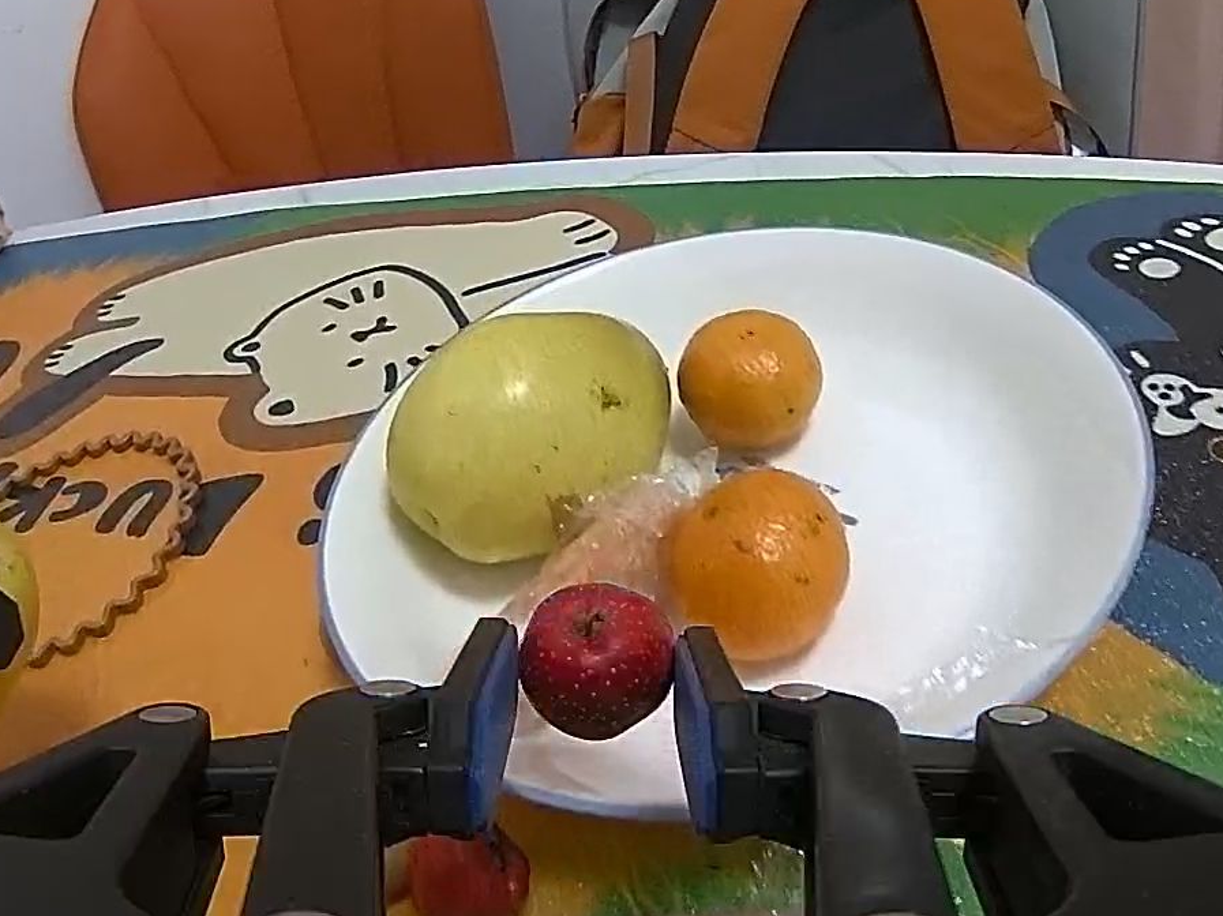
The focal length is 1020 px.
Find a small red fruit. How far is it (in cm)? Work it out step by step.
Location: (599, 642)
Opposite edges: (596, 584), (596, 739)
Apparent span = 739 - 584 = 155 px
Actual span ≈ 2.1 cm
Distance from the camera = focal length × actual span / apparent span = 1020 × 2.1 / 155 = 13.8 cm
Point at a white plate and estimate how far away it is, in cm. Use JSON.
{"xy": [978, 432], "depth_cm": 26.3}
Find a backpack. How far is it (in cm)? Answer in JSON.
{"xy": [826, 26], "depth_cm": 64.9}
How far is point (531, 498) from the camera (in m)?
0.243
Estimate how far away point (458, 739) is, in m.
0.103
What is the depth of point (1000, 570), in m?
0.225
